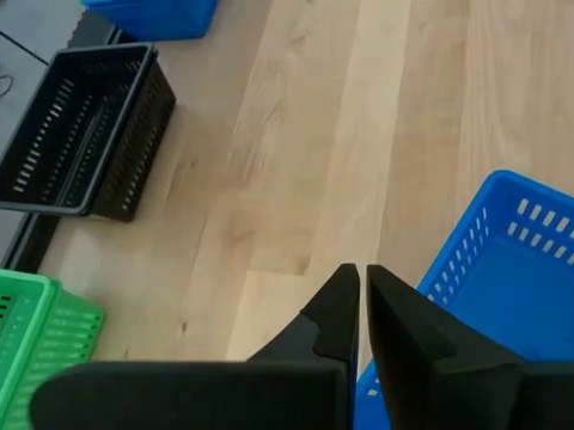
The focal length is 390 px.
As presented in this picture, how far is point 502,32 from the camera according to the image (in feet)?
0.93

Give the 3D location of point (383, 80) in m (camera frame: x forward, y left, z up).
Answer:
(0.308, -0.078, 0.109)

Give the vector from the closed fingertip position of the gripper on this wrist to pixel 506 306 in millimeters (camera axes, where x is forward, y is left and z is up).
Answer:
(106, -107, -34)

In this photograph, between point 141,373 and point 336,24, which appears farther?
point 336,24

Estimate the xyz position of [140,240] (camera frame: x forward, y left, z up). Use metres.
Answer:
(0.337, 0.121, -0.022)

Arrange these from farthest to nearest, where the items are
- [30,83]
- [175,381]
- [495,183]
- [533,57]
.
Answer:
[30,83]
[533,57]
[495,183]
[175,381]

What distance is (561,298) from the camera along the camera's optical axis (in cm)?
20.4

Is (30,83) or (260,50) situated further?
(30,83)

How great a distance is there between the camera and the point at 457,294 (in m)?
0.23

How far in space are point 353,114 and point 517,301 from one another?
0.18 metres

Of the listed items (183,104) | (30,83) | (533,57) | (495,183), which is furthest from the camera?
(30,83)

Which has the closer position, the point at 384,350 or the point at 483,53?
the point at 384,350

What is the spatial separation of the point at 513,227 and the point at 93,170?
354mm

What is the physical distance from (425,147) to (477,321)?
0.412 feet

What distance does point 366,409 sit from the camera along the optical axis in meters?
0.18

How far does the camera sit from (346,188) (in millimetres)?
283

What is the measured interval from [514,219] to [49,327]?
30.2 cm

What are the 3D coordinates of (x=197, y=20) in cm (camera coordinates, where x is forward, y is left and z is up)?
(39.1, 8.6, 19.1)

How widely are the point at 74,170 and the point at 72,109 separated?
58 mm

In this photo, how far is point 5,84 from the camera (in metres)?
2.17

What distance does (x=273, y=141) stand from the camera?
32.6 cm

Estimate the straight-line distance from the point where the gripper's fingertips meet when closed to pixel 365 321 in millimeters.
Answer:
142

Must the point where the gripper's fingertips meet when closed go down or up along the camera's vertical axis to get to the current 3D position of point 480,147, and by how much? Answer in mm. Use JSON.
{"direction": "up", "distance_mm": 67}

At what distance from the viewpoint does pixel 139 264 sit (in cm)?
32.7

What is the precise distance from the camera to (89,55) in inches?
14.34

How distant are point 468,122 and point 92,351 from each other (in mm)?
331

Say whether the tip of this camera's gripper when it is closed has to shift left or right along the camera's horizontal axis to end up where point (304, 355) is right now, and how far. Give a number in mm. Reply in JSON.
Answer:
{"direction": "left", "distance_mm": 19}
